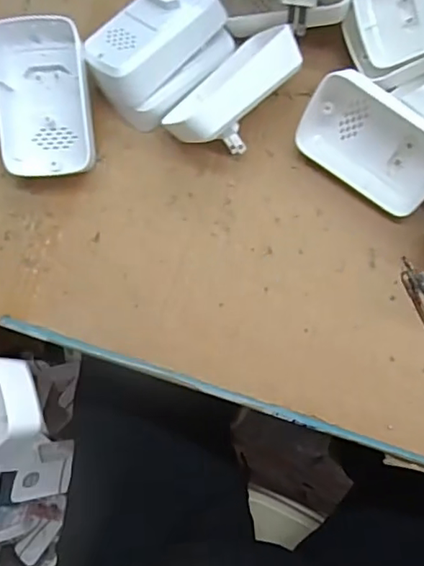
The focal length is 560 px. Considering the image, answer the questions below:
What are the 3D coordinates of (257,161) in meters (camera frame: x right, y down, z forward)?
(0.033, -0.085, 0.408)

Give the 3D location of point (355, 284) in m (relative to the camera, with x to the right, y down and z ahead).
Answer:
(0.098, 0.001, 0.381)

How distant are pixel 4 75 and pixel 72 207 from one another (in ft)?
0.303

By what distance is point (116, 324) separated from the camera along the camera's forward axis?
0.380 meters

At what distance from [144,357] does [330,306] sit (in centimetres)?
12.9

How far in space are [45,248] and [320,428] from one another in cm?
22.2

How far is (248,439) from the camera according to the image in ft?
3.417

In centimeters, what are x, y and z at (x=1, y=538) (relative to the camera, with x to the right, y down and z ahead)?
(-28.6, 34.7, 74.6)

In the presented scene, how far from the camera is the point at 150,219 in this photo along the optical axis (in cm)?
40.0

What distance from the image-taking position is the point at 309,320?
376 millimetres

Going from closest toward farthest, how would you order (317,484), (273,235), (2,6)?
(273,235), (2,6), (317,484)

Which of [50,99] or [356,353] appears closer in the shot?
[356,353]

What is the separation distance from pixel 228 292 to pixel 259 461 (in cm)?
73.5

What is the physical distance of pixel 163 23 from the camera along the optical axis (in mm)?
384

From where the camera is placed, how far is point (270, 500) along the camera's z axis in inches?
23.64

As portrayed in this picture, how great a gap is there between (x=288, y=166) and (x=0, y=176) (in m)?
0.203

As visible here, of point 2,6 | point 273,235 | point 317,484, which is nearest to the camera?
point 273,235

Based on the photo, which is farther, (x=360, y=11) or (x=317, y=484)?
(x=317, y=484)

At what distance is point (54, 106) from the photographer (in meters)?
0.407

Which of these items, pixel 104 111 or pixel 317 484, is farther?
pixel 317 484

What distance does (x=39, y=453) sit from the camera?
85.8cm

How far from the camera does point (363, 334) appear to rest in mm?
371

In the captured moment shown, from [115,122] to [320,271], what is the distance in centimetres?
18.1
